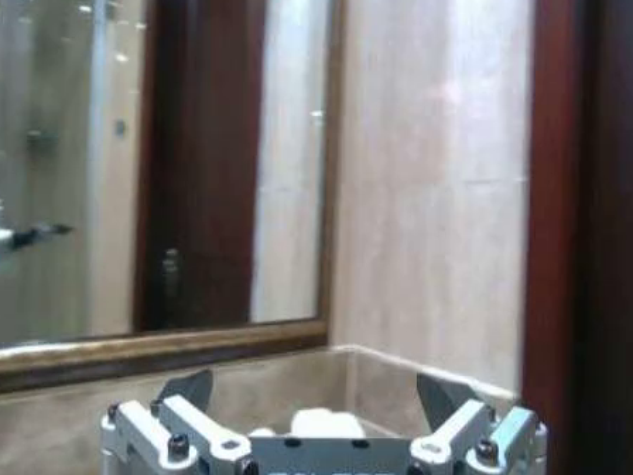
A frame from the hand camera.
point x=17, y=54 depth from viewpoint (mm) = 1840
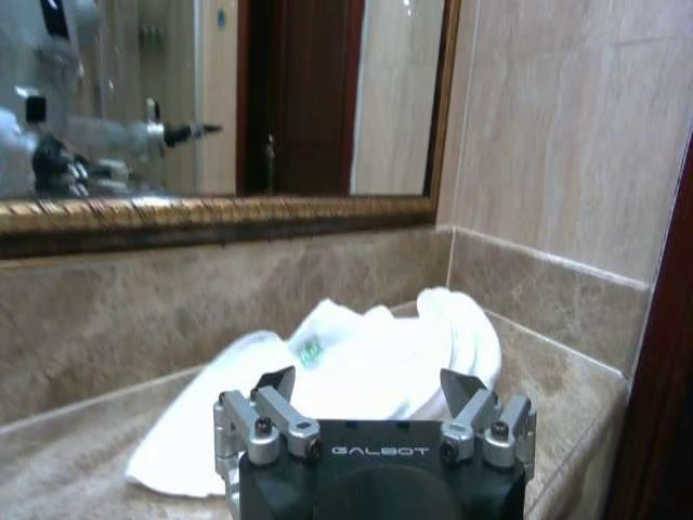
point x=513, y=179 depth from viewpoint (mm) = 718
